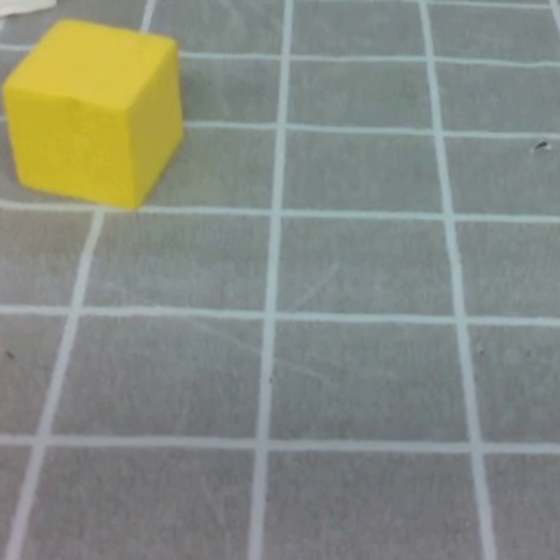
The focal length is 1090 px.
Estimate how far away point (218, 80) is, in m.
0.357
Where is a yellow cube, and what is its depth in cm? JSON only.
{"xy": [93, 96], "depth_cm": 28.6}
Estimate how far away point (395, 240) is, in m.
0.302
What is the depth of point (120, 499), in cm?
23.6
